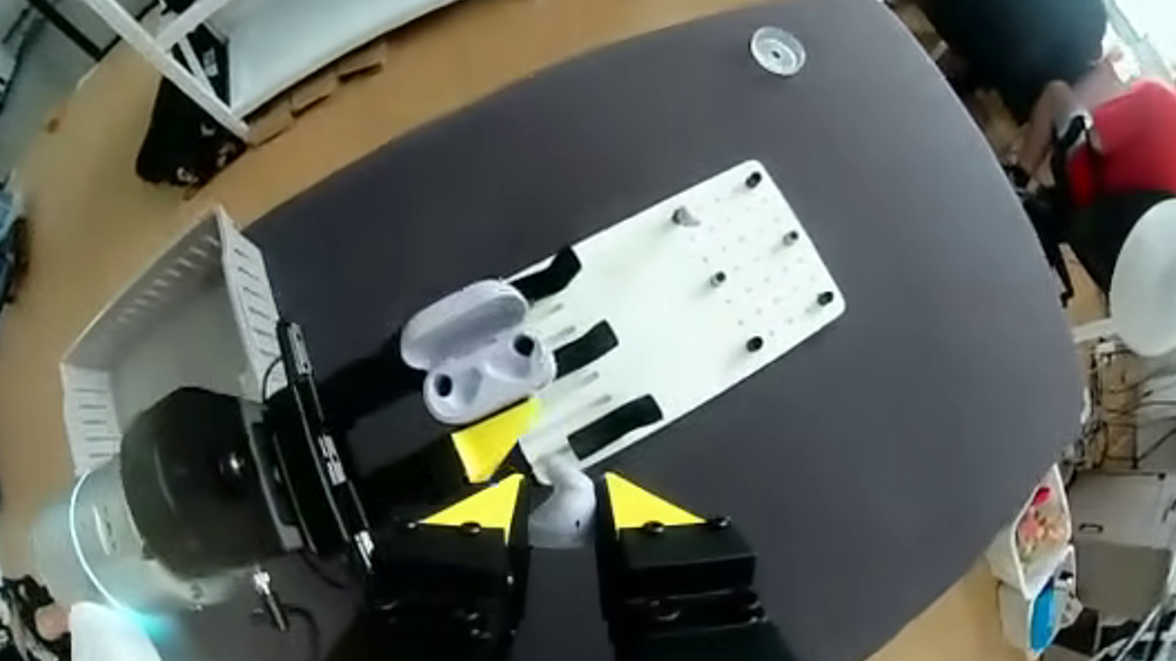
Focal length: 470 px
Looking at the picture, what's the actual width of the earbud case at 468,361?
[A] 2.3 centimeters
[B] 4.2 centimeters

B

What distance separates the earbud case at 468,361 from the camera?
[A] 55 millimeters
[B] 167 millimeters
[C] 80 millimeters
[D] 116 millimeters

B

